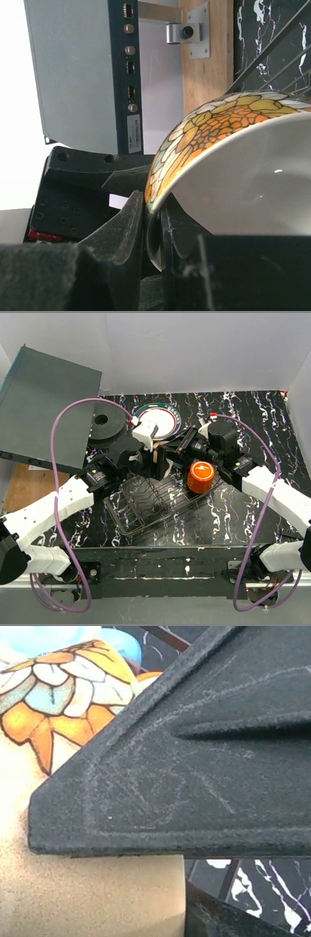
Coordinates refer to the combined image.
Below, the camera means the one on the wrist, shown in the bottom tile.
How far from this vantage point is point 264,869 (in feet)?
1.45

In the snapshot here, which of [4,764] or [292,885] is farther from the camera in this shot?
[292,885]

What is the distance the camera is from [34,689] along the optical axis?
0.347 ft

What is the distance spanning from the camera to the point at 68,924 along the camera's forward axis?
0.309ft

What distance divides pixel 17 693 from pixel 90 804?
3.7 cm

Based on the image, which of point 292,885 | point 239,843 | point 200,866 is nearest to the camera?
point 239,843

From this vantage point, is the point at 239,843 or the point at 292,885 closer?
the point at 239,843

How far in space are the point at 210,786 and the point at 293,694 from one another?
0.081ft

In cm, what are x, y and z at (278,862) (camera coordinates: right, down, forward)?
(10.9, 7.6, 45.1)

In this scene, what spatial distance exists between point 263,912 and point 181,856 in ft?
1.15

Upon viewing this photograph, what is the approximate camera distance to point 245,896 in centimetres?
42.6

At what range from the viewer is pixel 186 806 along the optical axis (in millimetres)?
91

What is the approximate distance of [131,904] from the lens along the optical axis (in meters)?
0.10

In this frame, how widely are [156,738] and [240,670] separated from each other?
22mm

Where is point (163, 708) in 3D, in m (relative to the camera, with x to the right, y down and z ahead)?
(0.001, -0.014, 0.094)

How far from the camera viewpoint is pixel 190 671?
0.308ft

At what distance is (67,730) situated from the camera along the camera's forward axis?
101mm
